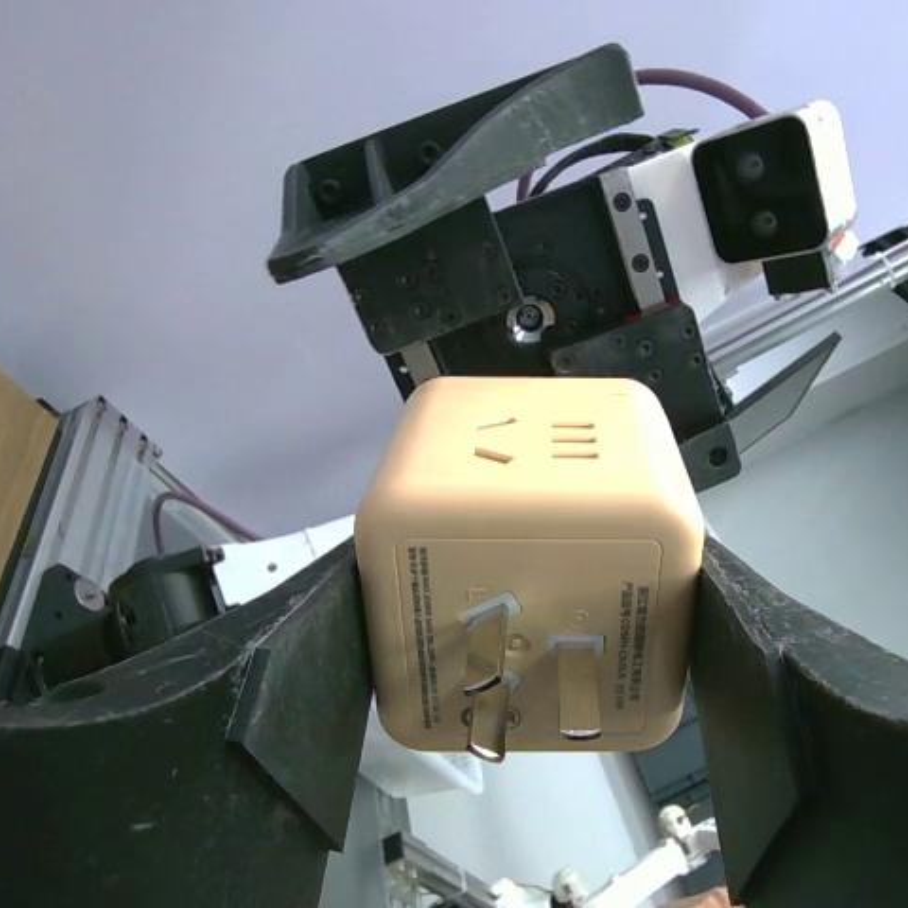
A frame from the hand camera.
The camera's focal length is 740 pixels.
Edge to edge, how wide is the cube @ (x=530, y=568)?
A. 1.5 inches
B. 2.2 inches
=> B. 2.2 inches
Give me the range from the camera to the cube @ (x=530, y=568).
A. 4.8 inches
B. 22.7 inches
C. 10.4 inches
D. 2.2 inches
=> A. 4.8 inches
